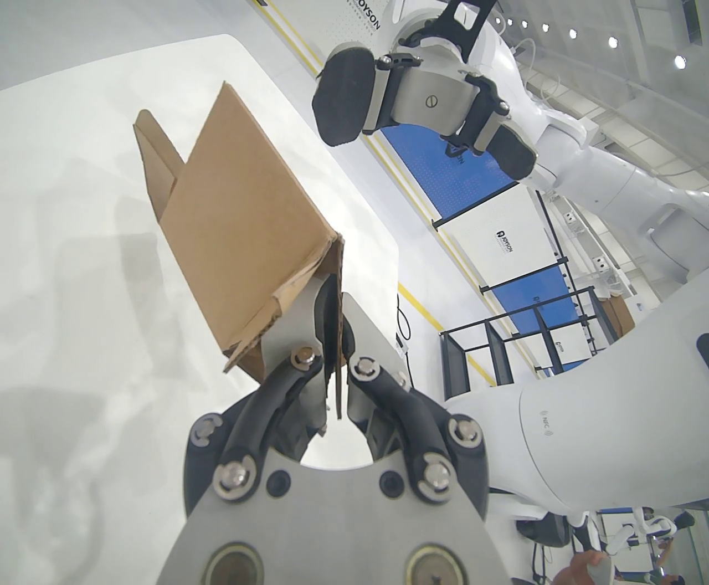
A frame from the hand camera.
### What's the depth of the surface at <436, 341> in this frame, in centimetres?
It's roughly 218 centimetres from the lens.

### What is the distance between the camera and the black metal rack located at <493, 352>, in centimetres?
Around 185 centimetres.

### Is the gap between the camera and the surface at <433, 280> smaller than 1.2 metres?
Nope

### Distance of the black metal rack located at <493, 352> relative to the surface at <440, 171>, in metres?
Approximately 2.09 metres.

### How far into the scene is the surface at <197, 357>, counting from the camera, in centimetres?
24 centimetres, roughly.

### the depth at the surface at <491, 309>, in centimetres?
Estimated at 377 centimetres.

